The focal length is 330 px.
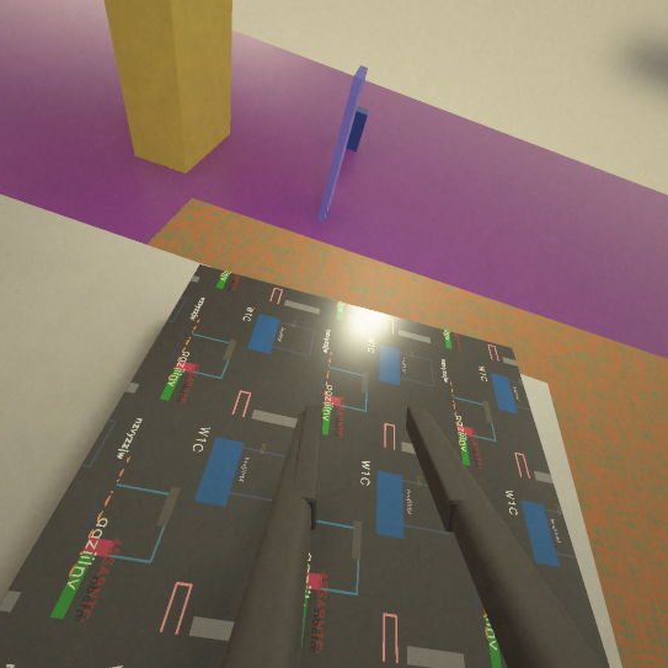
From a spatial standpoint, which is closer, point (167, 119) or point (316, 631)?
point (316, 631)

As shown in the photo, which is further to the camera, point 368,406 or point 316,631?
point 368,406

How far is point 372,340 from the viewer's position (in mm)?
194

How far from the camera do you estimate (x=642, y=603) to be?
17.6 centimetres

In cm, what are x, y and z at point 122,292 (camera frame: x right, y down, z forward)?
(-13.5, -2.6, 20.8)

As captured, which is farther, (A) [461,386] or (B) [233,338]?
(A) [461,386]

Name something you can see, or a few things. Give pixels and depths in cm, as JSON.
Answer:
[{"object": "box", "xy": [214, 473], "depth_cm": 13.0}]

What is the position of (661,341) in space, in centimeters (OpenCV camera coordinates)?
(187.9, 4.4, 190.1)

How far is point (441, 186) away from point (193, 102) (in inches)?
67.09

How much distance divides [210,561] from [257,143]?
242.5 cm

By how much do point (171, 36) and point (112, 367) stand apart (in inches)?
66.76

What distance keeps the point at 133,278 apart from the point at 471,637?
9.98 inches

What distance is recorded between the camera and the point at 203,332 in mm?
168

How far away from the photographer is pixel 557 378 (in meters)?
0.266

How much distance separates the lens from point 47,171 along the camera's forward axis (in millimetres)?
1441

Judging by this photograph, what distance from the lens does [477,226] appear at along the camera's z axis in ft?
7.173

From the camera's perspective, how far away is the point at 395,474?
0.149 meters

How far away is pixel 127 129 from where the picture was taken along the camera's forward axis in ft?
5.944
